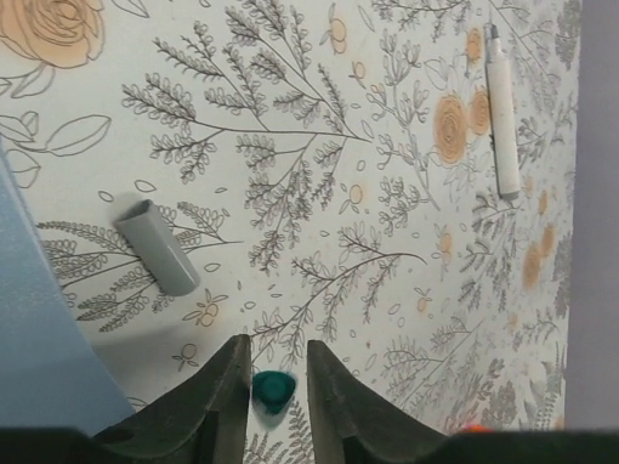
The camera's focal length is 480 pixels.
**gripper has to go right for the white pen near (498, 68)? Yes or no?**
Yes

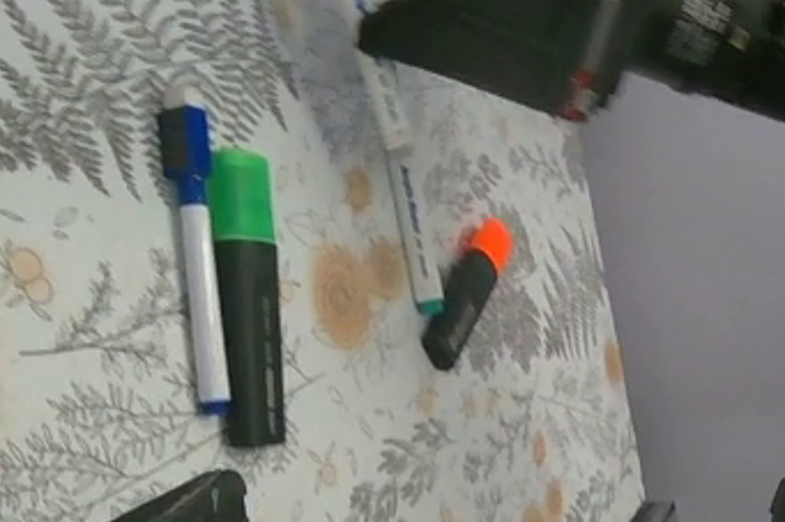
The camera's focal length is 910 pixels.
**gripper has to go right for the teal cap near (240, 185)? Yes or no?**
No

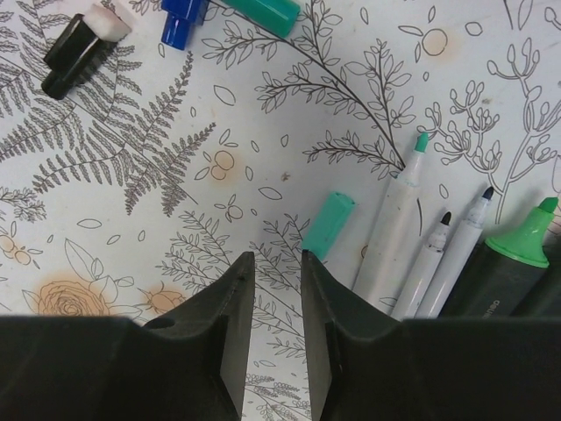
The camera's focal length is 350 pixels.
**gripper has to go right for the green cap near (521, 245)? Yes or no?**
Yes

